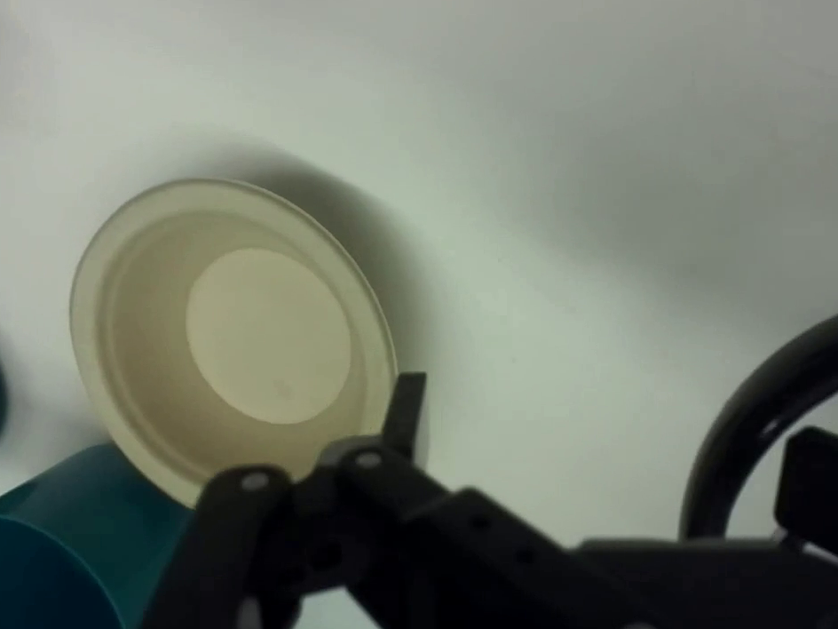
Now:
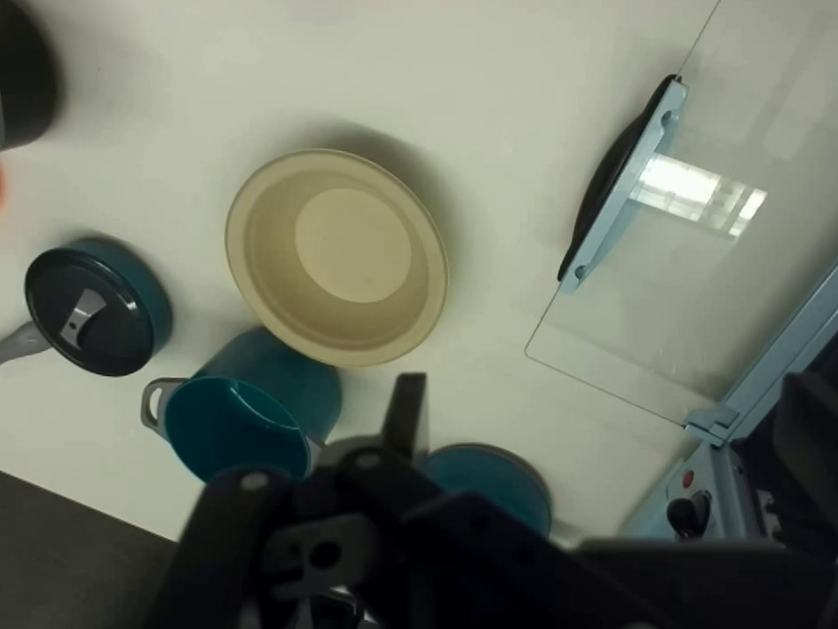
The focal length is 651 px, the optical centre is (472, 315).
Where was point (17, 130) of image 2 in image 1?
out of view
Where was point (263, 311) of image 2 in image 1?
[112, 418]
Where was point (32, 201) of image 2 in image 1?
out of view
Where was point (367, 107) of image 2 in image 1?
[312, 134]
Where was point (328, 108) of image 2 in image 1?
[257, 130]
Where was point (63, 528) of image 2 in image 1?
out of view
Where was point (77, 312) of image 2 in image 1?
out of view
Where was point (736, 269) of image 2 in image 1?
out of view
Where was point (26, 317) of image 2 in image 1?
out of view
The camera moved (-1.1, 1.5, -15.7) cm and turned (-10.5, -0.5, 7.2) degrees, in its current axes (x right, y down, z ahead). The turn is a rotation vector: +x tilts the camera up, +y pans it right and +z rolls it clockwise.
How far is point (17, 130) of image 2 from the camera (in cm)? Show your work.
Match in image 1: out of view, so can't triangulate
Depth ~ 43.0 cm
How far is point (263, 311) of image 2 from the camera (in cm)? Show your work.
Match in image 1: (112, 418)
Lens distortion: small
Corrected for the turn = (112, 418) rotated by (10.5, 0.5, -7.2) degrees = (134, 341)
Shift in x = 134 - 263 = -129 px
Pixels from centre = 134 - 472 = -338 px
Depth = (focal length * move right - pixels from centre * move ahead) / shift = (651 * (-1.1) - (-338) * (-15.7)) / (-129) = (-716.1 - 5306.6) / (-129) = -6022.7 / (-129) = 46.7 cm
